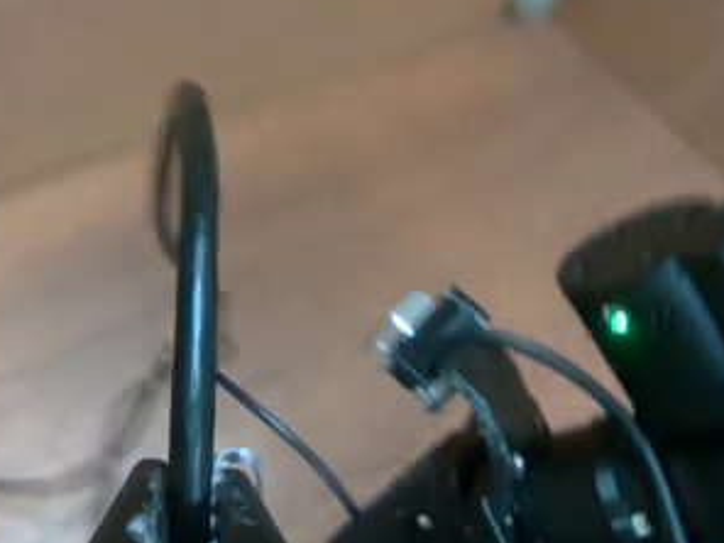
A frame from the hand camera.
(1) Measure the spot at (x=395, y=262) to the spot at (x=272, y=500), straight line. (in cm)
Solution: Around 26.3cm.
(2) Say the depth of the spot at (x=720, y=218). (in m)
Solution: Around 0.286m.
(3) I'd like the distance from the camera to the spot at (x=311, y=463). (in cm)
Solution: Around 61.7cm.
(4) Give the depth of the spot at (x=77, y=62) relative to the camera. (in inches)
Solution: Around 23.9in.
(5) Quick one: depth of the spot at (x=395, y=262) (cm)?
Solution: Around 77.4cm.
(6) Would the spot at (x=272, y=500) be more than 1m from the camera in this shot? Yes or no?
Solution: No.
